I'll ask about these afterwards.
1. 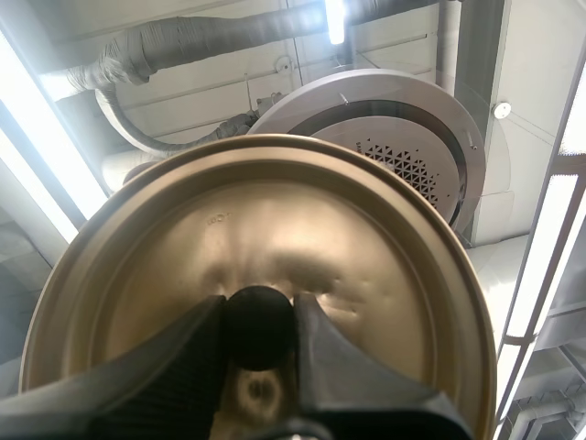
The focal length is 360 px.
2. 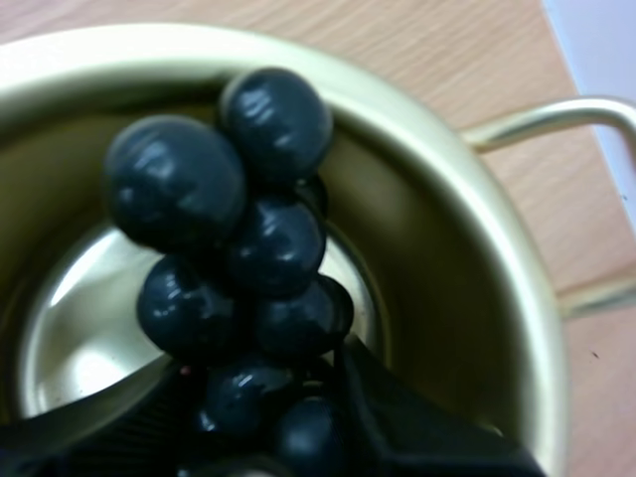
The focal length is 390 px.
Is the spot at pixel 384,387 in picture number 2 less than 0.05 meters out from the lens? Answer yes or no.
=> No
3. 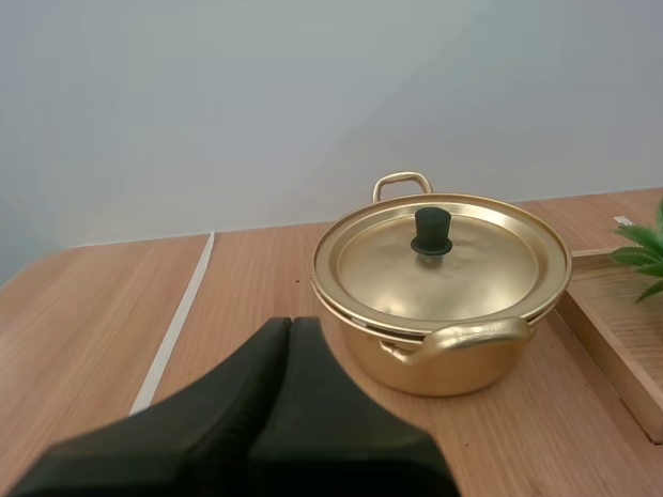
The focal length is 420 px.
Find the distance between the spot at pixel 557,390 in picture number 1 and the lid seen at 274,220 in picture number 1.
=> The segment joining the spot at pixel 557,390 in picture number 1 and the lid seen at 274,220 in picture number 1 has a length of 4.71 meters.
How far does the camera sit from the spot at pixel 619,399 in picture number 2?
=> The spot at pixel 619,399 in picture number 2 appears at a camera distance of 0.20 meters.
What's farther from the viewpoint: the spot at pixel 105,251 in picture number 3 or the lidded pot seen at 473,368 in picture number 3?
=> Measured from the camera, the farther of the spot at pixel 105,251 in picture number 3 and the lidded pot seen at 473,368 in picture number 3 is the spot at pixel 105,251 in picture number 3.
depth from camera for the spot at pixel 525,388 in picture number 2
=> The spot at pixel 525,388 in picture number 2 sits 0.09 meters from the camera.
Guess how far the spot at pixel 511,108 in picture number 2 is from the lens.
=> The estimated depth of the spot at pixel 511,108 in picture number 2 from the camera is 0.17 meters.
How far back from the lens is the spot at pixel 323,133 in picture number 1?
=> The distance from the camera to the spot at pixel 323,133 in picture number 1 is 1.14 meters.
